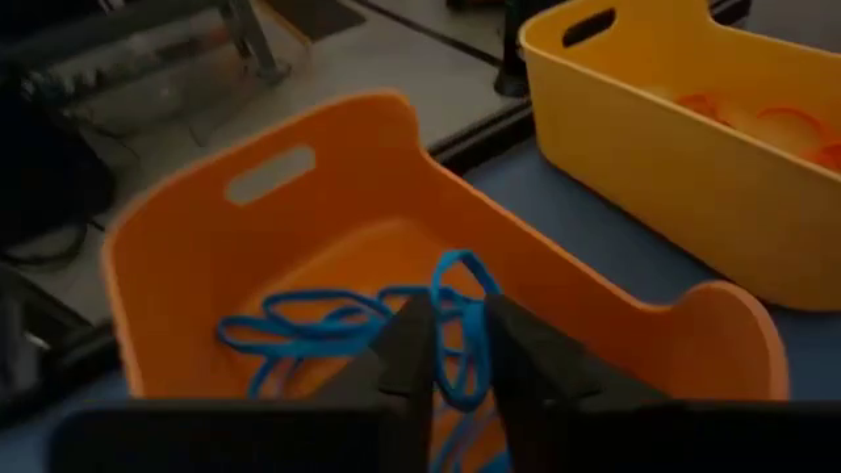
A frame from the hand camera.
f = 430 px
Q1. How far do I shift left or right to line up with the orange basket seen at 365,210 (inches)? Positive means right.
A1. -1.7

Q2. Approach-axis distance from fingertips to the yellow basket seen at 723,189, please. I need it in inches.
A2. 2.8

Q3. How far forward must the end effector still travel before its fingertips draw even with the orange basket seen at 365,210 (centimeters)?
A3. 14.1

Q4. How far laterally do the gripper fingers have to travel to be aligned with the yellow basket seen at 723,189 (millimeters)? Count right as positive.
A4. 111

